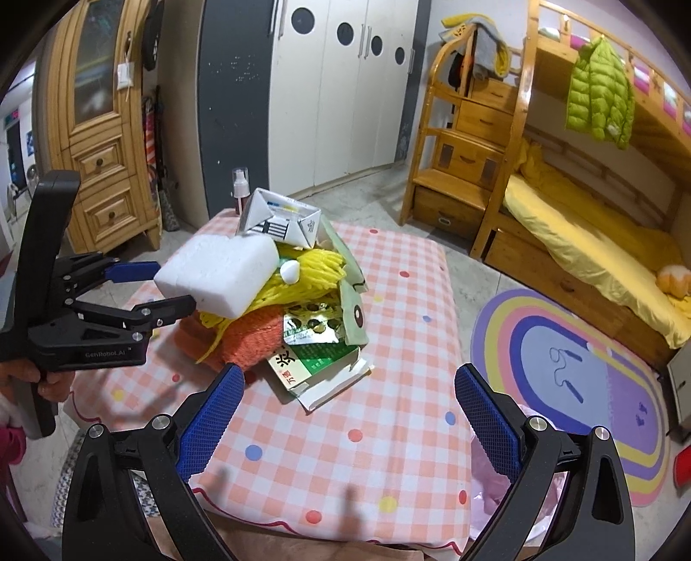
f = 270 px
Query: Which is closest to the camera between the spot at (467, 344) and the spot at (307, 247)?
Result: the spot at (307, 247)
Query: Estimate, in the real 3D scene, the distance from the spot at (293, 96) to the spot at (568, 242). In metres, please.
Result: 1.519 m
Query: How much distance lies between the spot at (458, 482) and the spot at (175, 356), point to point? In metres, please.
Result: 0.312 m
